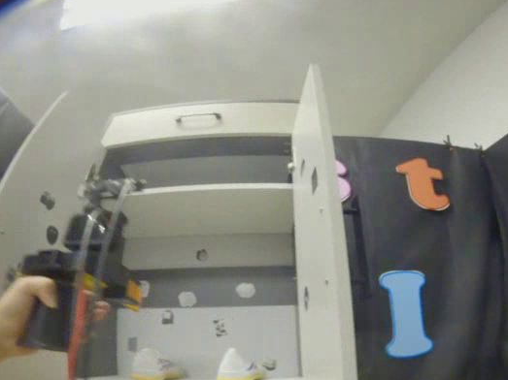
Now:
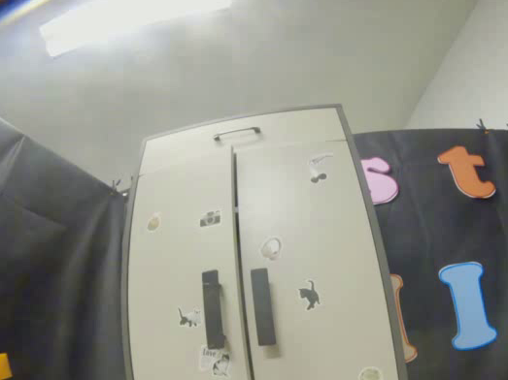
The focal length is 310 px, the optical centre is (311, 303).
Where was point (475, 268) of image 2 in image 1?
[417, 277]
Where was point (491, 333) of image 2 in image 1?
[427, 344]
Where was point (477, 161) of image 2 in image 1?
[435, 174]
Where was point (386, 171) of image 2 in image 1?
[342, 173]
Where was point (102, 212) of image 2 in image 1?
hidden
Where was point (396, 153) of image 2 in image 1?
[356, 158]
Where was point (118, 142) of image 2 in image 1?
[88, 114]
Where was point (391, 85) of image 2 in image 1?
[371, 97]
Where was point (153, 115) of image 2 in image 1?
[134, 97]
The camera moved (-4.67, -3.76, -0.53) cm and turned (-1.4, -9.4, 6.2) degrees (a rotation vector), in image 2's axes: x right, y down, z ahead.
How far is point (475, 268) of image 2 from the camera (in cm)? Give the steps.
In image 1: (417, 277)
Lens distortion: too large to triangulate
Estimated depth ≈ 92.5 cm
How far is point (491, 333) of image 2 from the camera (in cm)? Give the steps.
In image 1: (427, 344)
Lens distortion: too large to triangulate
Estimated depth ≈ 89.3 cm
